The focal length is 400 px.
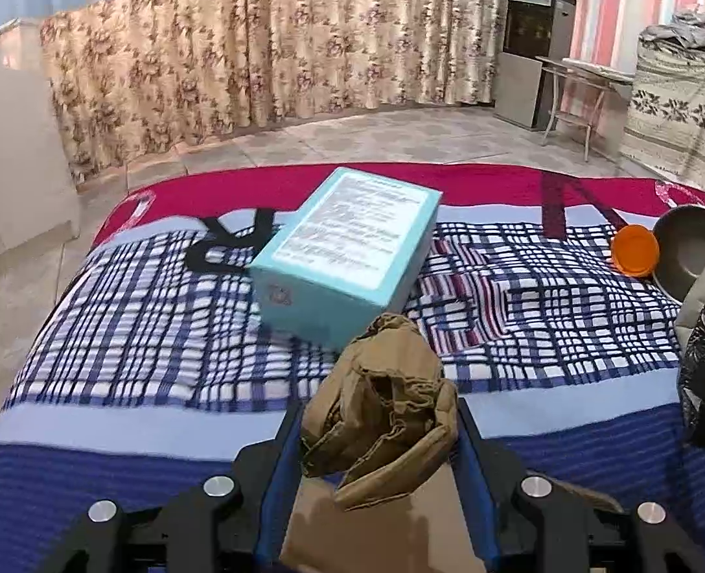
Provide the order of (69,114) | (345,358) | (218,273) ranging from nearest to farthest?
(345,358) → (218,273) → (69,114)

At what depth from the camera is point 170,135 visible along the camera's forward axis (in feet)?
6.192

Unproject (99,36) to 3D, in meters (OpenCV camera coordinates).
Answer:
(-1.243, -1.234, 1.371)

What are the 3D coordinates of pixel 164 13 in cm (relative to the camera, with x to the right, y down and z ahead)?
(-94.2, -135.6, 147.6)

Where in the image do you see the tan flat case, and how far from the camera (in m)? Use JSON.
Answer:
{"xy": [440, 549], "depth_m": 0.130}

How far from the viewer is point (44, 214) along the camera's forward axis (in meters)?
1.306

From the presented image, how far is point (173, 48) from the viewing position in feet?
5.304

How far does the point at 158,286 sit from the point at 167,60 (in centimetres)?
199.0

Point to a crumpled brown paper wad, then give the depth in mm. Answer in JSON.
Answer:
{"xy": [382, 403], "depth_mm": 104}

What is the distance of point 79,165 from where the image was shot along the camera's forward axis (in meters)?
1.657

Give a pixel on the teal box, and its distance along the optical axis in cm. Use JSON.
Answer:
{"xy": [349, 251], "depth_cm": 19.7}

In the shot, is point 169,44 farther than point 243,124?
No

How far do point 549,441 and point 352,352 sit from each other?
0.116 m

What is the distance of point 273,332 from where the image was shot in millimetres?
211

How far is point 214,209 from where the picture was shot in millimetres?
308

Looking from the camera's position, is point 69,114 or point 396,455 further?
point 69,114

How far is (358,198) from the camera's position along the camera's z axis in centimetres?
23.2

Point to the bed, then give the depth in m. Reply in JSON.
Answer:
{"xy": [129, 354], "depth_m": 0.197}

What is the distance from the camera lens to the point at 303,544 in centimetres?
13.2

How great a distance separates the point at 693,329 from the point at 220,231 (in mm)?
344

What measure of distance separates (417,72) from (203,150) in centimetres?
145.3
